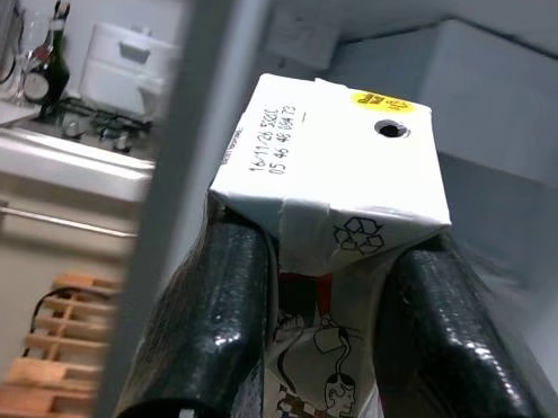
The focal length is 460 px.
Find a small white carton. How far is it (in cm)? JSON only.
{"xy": [330, 166], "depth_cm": 7.6}
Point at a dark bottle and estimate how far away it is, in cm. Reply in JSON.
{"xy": [45, 80], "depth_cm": 98.6}
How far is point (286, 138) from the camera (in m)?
0.083
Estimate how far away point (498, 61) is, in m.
0.388
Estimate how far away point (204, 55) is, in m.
0.236
